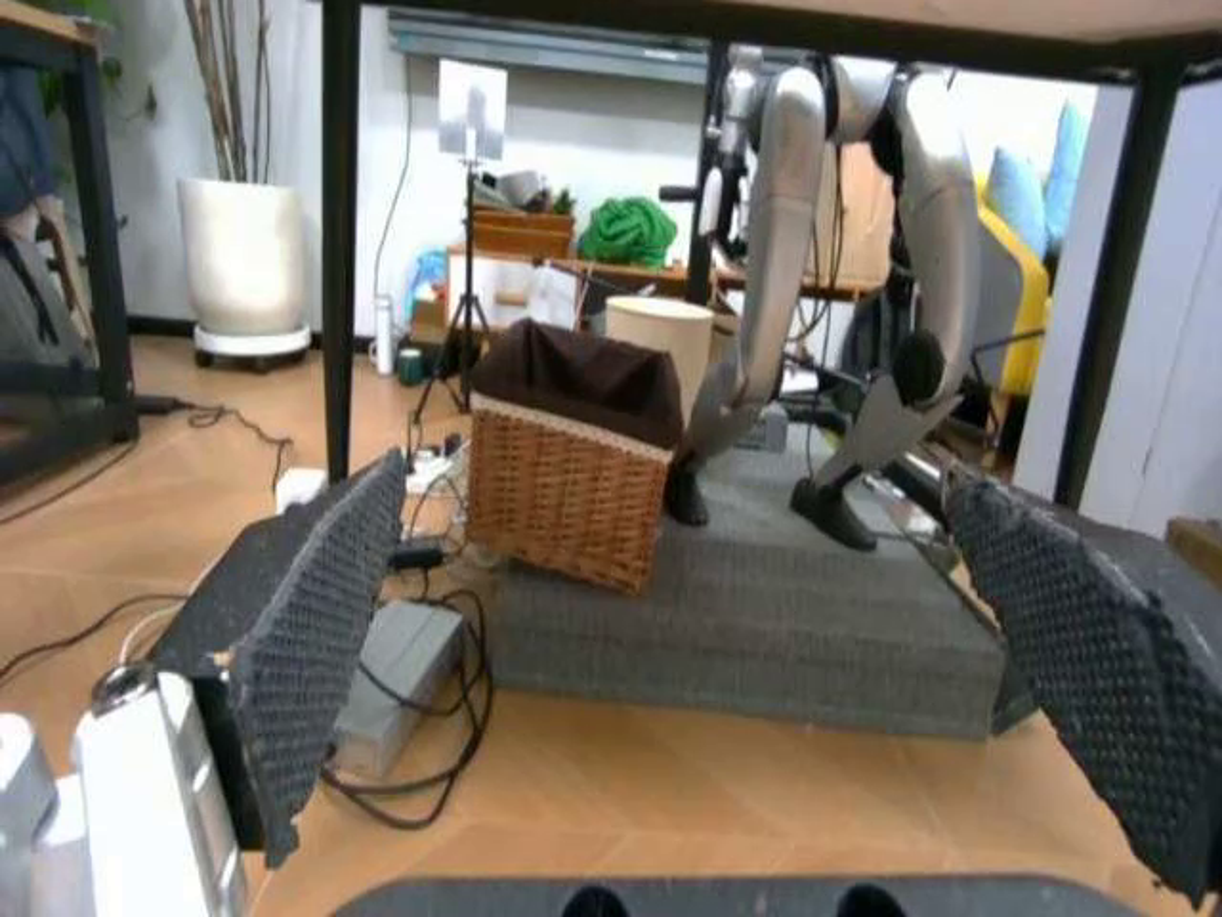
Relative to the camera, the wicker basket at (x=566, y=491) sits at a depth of 94.0 cm.
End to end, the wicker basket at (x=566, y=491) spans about 29.0 cm.
